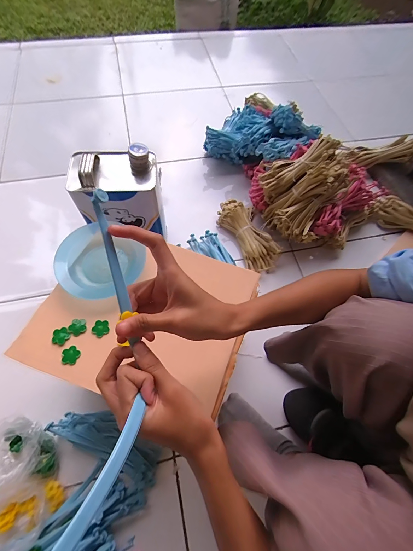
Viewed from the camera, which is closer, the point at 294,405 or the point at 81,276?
the point at 81,276

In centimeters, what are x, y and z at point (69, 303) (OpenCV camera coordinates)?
(-19.5, 4.0, 38.0)

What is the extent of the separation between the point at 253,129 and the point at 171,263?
64.5 centimetres

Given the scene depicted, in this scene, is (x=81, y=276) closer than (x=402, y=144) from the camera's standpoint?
Yes

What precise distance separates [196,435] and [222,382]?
0.126 meters

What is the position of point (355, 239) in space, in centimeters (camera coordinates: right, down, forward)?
(41.2, -10.0, 73.6)

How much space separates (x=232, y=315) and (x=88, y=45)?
141.4 cm

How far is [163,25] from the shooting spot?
1.653m

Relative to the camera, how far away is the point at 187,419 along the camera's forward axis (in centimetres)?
22.6

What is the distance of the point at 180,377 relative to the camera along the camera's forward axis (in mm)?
339

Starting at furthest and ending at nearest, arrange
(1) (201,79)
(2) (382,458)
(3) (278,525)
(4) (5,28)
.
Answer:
1. (4) (5,28)
2. (1) (201,79)
3. (2) (382,458)
4. (3) (278,525)

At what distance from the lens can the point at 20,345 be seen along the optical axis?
35.0cm

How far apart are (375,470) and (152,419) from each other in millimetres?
211

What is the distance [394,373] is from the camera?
0.237m

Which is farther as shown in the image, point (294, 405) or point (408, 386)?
point (294, 405)

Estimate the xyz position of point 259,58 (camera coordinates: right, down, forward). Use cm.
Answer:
(25.5, -103.9, 127.3)

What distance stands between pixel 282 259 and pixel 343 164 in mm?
255

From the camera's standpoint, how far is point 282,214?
0.645 metres

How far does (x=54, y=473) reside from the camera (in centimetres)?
47.7

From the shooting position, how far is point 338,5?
1.751 meters

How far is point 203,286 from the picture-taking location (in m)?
0.417

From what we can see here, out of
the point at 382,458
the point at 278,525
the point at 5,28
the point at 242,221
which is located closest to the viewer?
the point at 278,525

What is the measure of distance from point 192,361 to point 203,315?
0.131m
